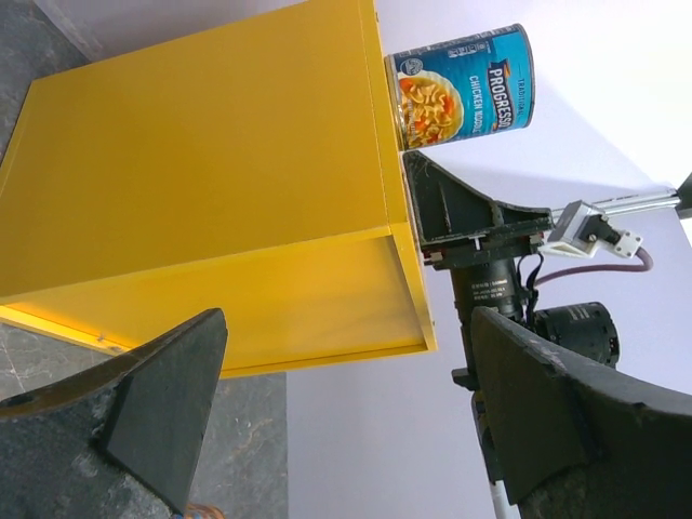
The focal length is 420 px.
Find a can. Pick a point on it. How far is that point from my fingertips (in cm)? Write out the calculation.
Where the fingertips would meet: pixel (345, 313), depth ≈ 14.9 cm
Can: pixel (460, 89), depth ≈ 33.7 cm
Ahead = object depth - fingertip depth = 33.7 - 14.9 = 18.8 cm
Right of the fingertips ≈ 8.9 cm
Down from the fingertips ≈ -15.5 cm
Straight-line distance = sqrt(ahead^2 + right^2 + down^2) = sqrt(18.8^2 + 8.9^2 + (-15.5)^2) = 25.9 cm
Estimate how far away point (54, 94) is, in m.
0.399
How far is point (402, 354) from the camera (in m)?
0.551
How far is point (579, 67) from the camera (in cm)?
62.9
